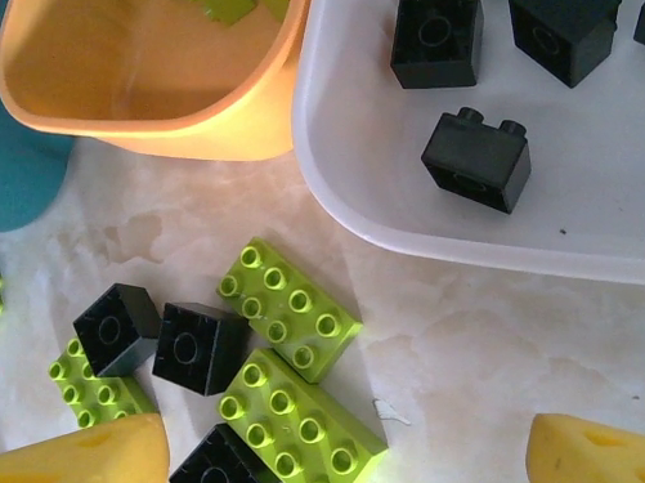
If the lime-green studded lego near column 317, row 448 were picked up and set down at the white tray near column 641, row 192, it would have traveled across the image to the right.
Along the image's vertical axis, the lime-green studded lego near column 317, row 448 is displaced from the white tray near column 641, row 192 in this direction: down.
